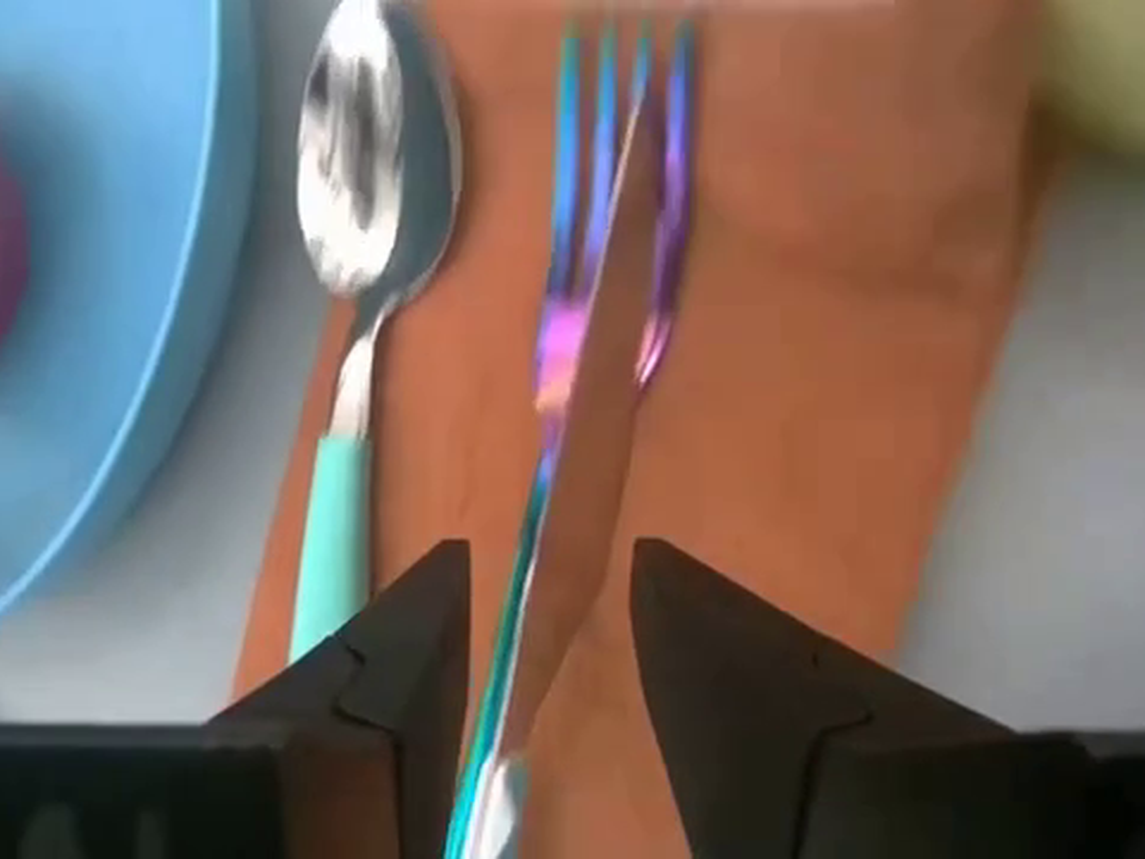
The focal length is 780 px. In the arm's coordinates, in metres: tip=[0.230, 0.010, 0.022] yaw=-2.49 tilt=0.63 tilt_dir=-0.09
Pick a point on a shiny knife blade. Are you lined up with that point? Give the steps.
Shiny knife blade: pixel (576, 454)
Where the gripper would land, going straight down: (618, 549)
Offset right in the picture: about -0.006 m
Offset up in the picture: about 0.016 m
Picture right, in the arm's axes = (cos(yaw), sin(yaw)) = (cos(-2.49), sin(-2.49)) = (-0.795, -0.606)
Picture up, in the arm's axes = (-sin(yaw), cos(yaw)) = (0.606, -0.795)
Move = offset right * picture right + offset up * picture up = -0.006 * (-0.795, -0.606) + 0.016 * (0.606, -0.795) = (0.014, -0.009) m
Target = tip + move = (0.230, 0.010) + (0.014, -0.009) = (0.244, 0.001) m
Length of the move = sqrt(0.014^2 + (-0.009)^2) = 0.017 m
Lined up (within 0.02 m)? 0.017 < 0.02, so yes
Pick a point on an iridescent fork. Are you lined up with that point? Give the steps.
Iridescent fork: pixel (607, 110)
Where the gripper would land, going straight down: (618, 549)
Offset right in the picture: about -0.001 m
Offset up in the picture: about 0.076 m
Picture right, in the arm's axes = (cos(yaw), sin(yaw)) = (cos(-2.49), sin(-2.49)) = (-0.795, -0.606)
Picture up, in the arm's axes = (-sin(yaw), cos(yaw)) = (0.606, -0.795)
Move = offset right * picture right + offset up * picture up = -0.001 * (-0.795, -0.606) + 0.076 * (0.606, -0.795) = (0.047, -0.060) m
Target = tip + move = (0.230, 0.010) + (0.047, -0.060) = (0.277, -0.050) m
Length of the move = sqrt(0.047^2 + (-0.060)^2) = 0.076 m
Lined up (within 0.02 m)? 0.076 >= 0.02, so no
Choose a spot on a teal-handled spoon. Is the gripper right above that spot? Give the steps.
Teal-handled spoon: pixel (361, 215)
Where the gripper would land, going straight down: (618, 549)
Offset right in the picture: about -0.049 m
Offset up in the picture: about 0.064 m
Picture right, in the arm's axes = (cos(yaw), sin(yaw)) = (cos(-2.49), sin(-2.49)) = (-0.795, -0.606)
Picture up, in the arm's axes = (-sin(yaw), cos(yaw)) = (0.606, -0.795)
Move = offset right * picture right + offset up * picture up = -0.049 * (-0.795, -0.606) + 0.064 * (0.606, -0.795) = (0.078, -0.021) m
Target = tip + move = (0.230, 0.010) + (0.078, -0.021) = (0.308, -0.011) m
Length of the move = sqrt(0.078^2 + (-0.021)^2) = 0.081 m
Lined up (within 0.02 m)? 0.081 >= 0.02, so no
